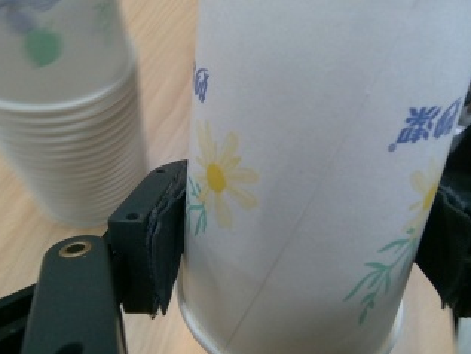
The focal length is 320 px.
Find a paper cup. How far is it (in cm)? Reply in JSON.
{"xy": [333, 78], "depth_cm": 5.3}
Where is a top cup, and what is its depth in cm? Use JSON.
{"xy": [37, 51], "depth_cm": 10.9}
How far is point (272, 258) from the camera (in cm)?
6.8
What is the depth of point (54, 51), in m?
0.11
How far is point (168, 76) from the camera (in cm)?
29.4
